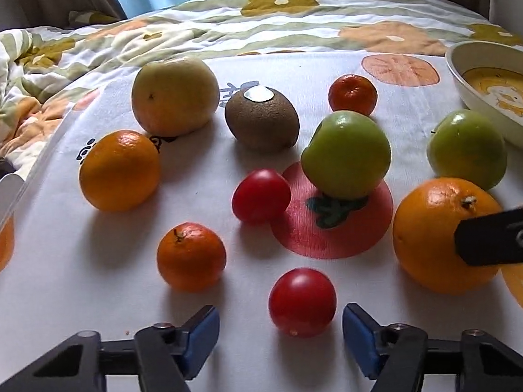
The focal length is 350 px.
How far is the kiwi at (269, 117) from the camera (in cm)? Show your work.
Physical size ≈ 4.9 cm
Edges: (228, 127), (296, 112)
Size in pixels = sqrt((296 - 228)^2 + (127 - 112)^2) = 70 px
Depth = focal length * physical size / size in pixels = 350 * 4.9 / 70 = 24.5 cm
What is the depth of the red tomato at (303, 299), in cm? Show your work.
Physical size ≈ 3.2 cm
Edges: (287, 333), (318, 271)
Size in pixels = sqrt((318 - 287)^2 + (333 - 271)^2) = 69 px
Depth = focal length * physical size / size in pixels = 350 * 3.2 / 69 = 16.2 cm
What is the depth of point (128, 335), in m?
0.17
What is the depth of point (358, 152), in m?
0.18
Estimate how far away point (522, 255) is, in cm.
8.9
